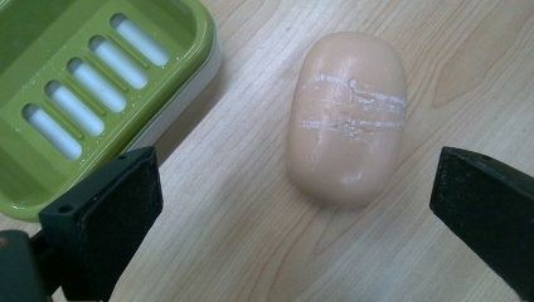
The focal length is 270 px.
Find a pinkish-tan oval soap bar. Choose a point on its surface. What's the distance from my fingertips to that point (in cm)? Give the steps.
Where the fingertips would meet: pixel (291, 155), depth ~ 11.2 cm
Pinkish-tan oval soap bar: pixel (349, 101), depth ~ 13.1 cm
Ahead = object depth - fingertip depth = 13.1 - 11.2 = 1.9 cm
Right of the fingertips ~ 3.0 cm
Down from the fingertips ~ -2.6 cm
Total distance = sqrt(ahead**2 + right**2 + down**2) = sqrt(1.9**2 + 3.0**2 + (-2.6)**2) = 4.4 cm
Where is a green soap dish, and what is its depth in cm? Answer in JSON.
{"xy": [110, 62], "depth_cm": 15.4}
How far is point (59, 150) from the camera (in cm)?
14.8
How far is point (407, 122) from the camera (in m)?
0.16
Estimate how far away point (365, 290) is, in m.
0.15
